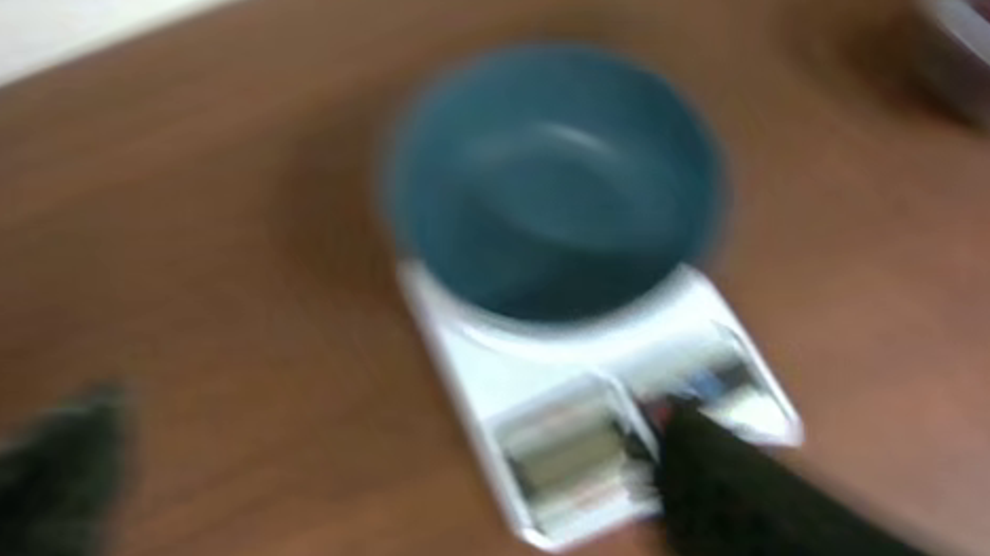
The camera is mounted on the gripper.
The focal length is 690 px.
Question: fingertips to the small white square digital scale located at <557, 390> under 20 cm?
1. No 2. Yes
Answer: 1

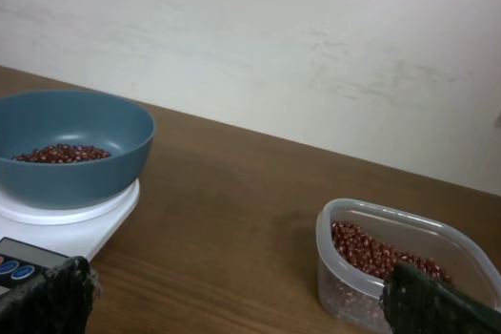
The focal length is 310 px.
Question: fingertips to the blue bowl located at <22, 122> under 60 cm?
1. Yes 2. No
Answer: 1

